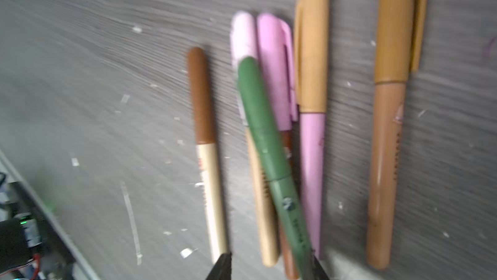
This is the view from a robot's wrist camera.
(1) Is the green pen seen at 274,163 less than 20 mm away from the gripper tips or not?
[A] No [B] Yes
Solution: A
